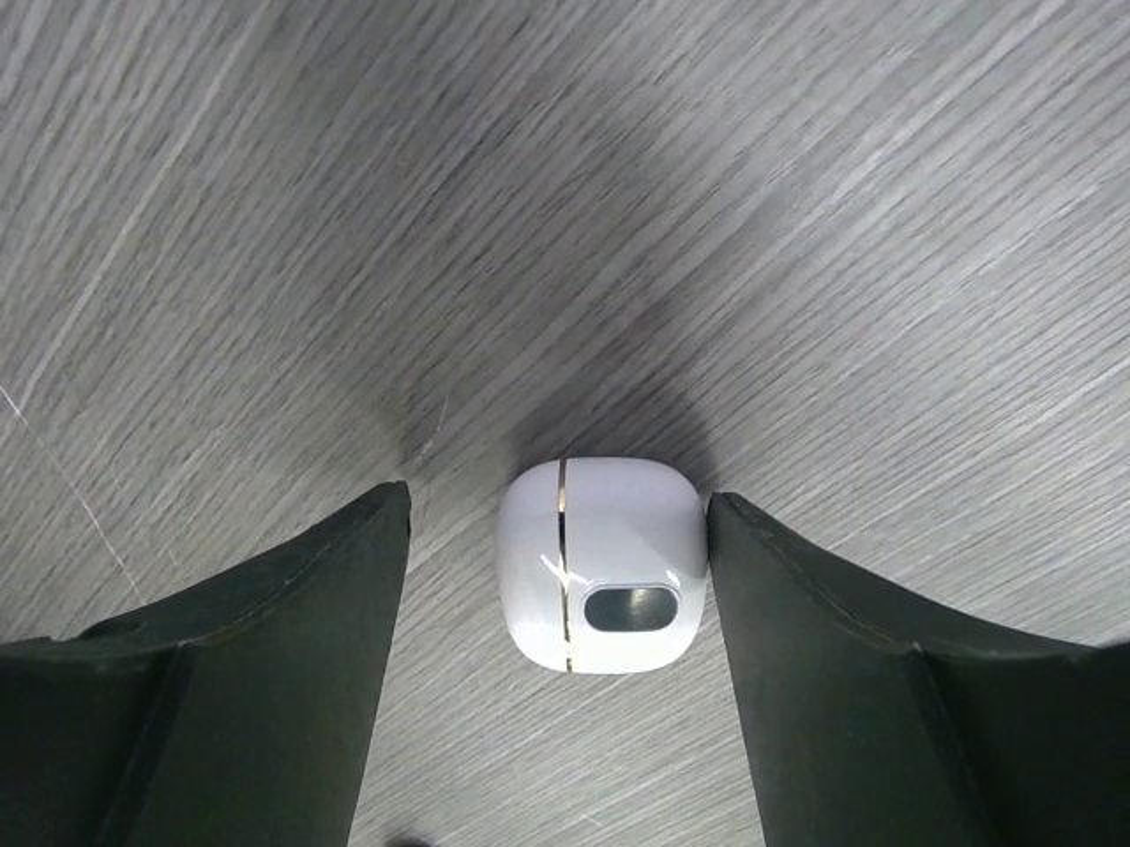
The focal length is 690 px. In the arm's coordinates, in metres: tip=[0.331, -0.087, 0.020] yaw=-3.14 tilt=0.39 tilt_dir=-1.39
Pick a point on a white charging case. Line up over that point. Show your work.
White charging case: at (602, 537)
Where the gripper would land: (554, 506)
Offset right in the picture: about 0.010 m
Offset up in the picture: about 0.003 m
Picture right, in the arm's axes = (cos(yaw), sin(yaw)) = (cos(-3.14), sin(-3.14)) = (-1.000, -0.002)
Picture up, in the arm's axes = (-sin(yaw), cos(yaw)) = (0.002, -1.000)
Move = offset right * picture right + offset up * picture up = 0.010 * (-1.000, -0.002) + 0.003 * (0.002, -1.000) = (-0.010, -0.003) m
New position = tip + move = (0.331, -0.087) + (-0.010, -0.003) = (0.321, -0.090) m
Length of the move = sqrt((-0.010)^2 + (-0.003)^2) = 0.010 m
Lined up before the move (within 0.02 m)? 0.010 < 0.02, so yes
